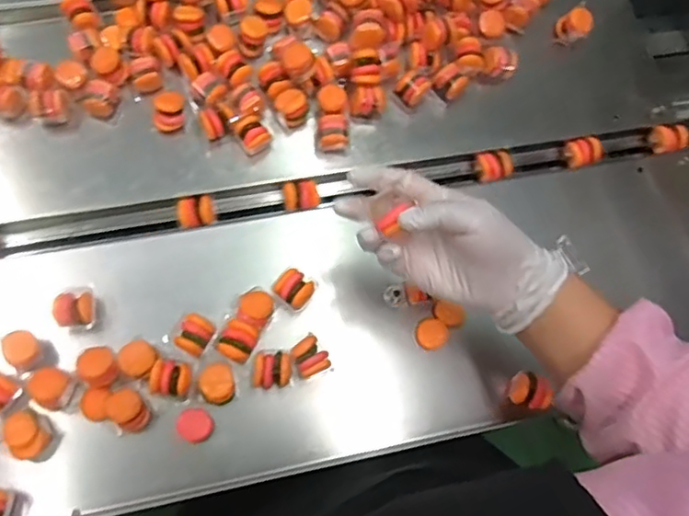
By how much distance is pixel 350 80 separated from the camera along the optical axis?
2.050 ft

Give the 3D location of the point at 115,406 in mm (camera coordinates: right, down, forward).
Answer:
(-186, 120, 489)

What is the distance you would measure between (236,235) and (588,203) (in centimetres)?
62.9

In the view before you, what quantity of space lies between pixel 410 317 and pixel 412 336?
0.67 inches

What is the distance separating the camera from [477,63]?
651 millimetres

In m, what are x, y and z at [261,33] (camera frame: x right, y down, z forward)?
(-0.085, -0.229, 0.621)

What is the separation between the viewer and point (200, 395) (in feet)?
1.696

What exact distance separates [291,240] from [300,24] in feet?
0.781

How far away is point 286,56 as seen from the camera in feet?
1.931

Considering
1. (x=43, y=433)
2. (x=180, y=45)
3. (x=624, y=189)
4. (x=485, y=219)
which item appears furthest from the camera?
(x=624, y=189)

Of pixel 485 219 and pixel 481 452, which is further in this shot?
pixel 481 452

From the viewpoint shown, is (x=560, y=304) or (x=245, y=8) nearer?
(x=560, y=304)

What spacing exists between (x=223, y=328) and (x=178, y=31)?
309 millimetres

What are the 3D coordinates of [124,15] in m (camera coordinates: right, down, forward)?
(-0.228, -0.251, 0.624)

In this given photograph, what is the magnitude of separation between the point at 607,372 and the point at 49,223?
501 mm

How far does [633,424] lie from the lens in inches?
16.55

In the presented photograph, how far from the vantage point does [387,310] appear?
575mm

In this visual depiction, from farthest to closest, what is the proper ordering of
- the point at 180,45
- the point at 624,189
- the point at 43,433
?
the point at 624,189
the point at 180,45
the point at 43,433

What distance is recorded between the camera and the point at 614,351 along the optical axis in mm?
419

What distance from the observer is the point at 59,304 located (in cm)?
50.6

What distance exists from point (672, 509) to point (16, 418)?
45.1 centimetres

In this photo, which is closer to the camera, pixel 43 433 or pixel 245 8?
pixel 43 433

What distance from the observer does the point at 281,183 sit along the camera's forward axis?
60.1cm
